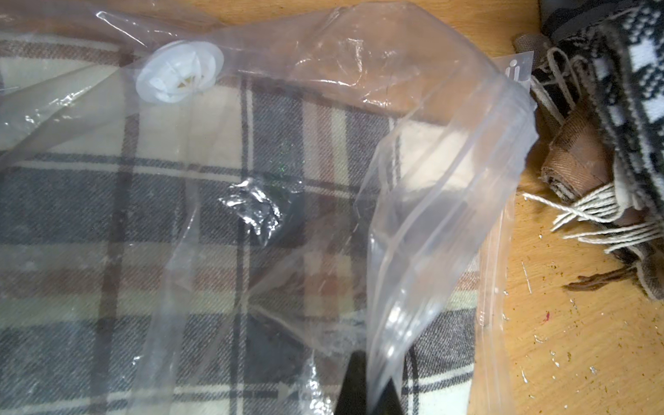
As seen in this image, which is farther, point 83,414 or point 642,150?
point 642,150

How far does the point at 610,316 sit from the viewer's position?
302 millimetres

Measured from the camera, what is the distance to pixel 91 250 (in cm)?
16.2

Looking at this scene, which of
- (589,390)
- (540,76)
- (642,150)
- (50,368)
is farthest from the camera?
(540,76)

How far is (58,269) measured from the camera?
0.519 ft

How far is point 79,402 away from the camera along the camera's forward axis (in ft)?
0.502

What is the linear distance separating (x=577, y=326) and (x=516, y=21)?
1.241 ft

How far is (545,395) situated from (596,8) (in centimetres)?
44.0

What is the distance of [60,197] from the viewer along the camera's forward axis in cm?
16.2

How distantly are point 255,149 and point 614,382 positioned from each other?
42.6 centimetres

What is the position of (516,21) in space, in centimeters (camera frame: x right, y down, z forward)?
(26.2, -24.8, 37.6)

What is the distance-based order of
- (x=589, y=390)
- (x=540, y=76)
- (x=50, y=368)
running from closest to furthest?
(x=50, y=368) < (x=589, y=390) < (x=540, y=76)

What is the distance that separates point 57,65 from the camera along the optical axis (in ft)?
0.597

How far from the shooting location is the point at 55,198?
0.162m

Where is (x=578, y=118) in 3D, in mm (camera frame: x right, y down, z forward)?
(255, -87, 271)

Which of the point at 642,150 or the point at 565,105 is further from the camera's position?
the point at 565,105

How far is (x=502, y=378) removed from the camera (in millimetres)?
266

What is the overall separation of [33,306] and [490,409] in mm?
336

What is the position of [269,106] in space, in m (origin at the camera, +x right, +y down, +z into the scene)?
(-0.042, -0.066, 0.202)

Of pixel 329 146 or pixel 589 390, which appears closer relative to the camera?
pixel 329 146

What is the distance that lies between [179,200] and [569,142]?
34.8 centimetres

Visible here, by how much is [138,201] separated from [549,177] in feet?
1.189

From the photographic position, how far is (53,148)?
169 mm
